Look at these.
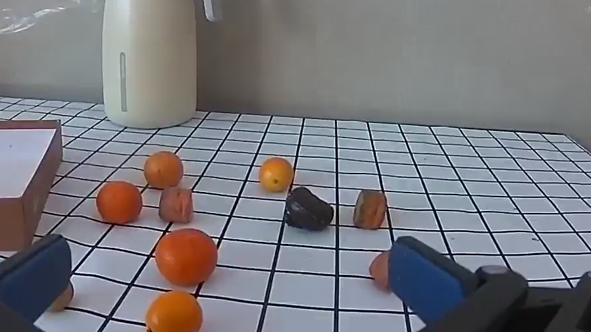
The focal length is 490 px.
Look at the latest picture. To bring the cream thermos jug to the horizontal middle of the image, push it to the right.
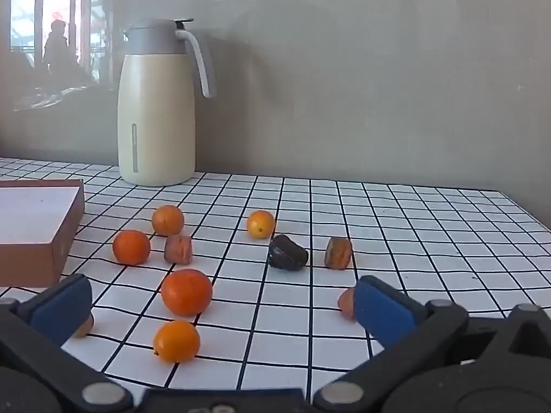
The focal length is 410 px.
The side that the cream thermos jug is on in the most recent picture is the left.
